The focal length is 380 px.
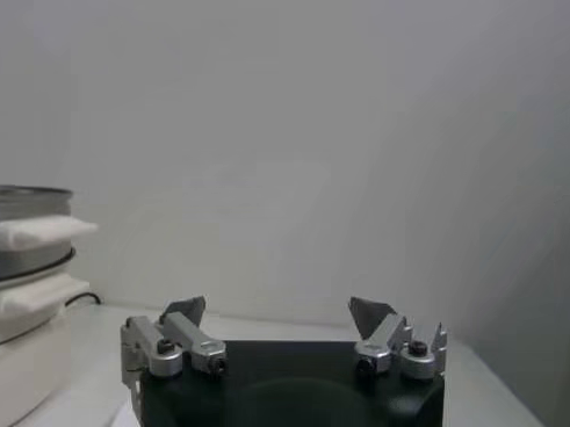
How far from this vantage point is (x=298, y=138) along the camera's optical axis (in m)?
0.636

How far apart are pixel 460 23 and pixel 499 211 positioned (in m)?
0.303

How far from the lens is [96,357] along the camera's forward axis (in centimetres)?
48.4

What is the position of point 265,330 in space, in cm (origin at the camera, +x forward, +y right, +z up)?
(62.0, -3.3, -19.1)

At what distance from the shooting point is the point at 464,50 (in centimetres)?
61.0

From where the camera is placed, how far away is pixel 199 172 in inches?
25.61

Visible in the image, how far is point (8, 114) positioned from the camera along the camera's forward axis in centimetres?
66.4

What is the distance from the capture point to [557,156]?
624 millimetres

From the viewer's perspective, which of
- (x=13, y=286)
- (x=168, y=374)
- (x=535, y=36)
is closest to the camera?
(x=168, y=374)

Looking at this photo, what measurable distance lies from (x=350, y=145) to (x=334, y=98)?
0.266ft

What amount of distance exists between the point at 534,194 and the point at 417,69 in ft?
0.903

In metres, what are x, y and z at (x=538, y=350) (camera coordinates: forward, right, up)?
(0.659, 0.422, -0.230)

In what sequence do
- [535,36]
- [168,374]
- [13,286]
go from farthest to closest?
[535,36], [13,286], [168,374]

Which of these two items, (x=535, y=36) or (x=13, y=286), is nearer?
(x=13, y=286)

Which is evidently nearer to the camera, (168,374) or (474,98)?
(168,374)

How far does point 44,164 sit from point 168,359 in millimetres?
681

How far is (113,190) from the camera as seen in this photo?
2.177 feet

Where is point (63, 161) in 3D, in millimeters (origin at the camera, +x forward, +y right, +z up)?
(666, -405, 94)

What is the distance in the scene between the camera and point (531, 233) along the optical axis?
2.095ft

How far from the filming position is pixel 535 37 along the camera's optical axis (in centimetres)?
60.4

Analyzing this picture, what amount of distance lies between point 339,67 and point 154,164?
35.1cm

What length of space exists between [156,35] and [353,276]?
1.739 feet

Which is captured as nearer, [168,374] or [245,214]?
[168,374]
